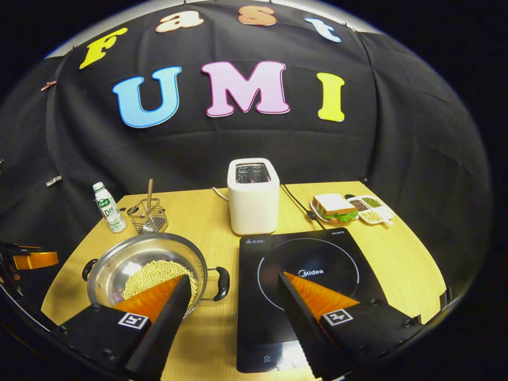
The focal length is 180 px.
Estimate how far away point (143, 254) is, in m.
0.379
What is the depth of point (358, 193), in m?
0.599
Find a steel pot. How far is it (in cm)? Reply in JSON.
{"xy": [128, 255], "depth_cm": 36.3}
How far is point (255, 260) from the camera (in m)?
0.342
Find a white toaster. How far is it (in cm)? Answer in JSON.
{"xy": [253, 196], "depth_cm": 41.1}
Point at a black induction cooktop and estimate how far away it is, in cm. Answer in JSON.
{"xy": [313, 256], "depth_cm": 32.5}
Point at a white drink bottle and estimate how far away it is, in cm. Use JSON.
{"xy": [109, 207], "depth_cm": 48.5}
